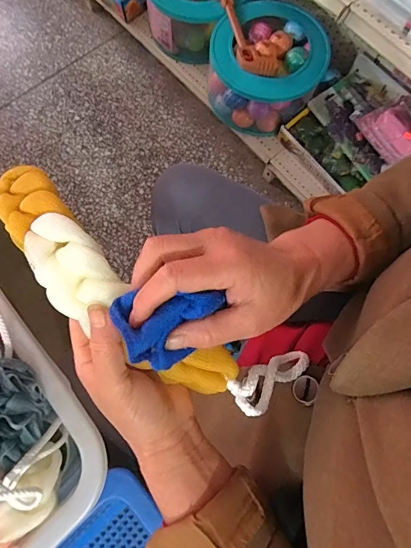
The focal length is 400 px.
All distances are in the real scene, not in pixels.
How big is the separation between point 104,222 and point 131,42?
64.1 centimetres

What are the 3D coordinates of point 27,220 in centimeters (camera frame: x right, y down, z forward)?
(-13.7, -4.1, 29.5)

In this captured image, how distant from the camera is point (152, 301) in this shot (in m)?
0.25

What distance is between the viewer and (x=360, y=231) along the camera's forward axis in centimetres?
31.7

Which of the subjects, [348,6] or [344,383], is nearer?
[344,383]

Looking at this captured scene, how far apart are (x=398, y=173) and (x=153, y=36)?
1039 millimetres

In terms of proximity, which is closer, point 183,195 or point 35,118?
point 183,195

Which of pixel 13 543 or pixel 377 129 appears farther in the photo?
pixel 377 129

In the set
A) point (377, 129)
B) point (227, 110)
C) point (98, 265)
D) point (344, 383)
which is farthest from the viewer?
point (227, 110)

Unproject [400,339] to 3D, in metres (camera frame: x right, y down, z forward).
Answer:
(0.107, 0.035, 0.227)

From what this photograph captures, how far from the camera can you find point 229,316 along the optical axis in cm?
26.6

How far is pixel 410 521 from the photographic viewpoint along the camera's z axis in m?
0.19

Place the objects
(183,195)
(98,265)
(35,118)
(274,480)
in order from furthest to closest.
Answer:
(35,118), (183,195), (274,480), (98,265)

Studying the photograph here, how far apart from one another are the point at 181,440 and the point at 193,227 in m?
0.35

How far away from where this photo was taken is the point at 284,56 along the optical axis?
0.96 metres

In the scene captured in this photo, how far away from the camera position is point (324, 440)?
0.27m

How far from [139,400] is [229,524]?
114mm

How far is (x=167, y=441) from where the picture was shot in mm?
298

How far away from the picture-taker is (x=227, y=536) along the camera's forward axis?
0.972ft

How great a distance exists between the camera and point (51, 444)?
44.6 centimetres

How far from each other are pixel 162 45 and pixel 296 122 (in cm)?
45.2

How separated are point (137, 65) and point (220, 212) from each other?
0.94 m

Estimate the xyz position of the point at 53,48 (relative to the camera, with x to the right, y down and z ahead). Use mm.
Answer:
(-520, -772, 1283)
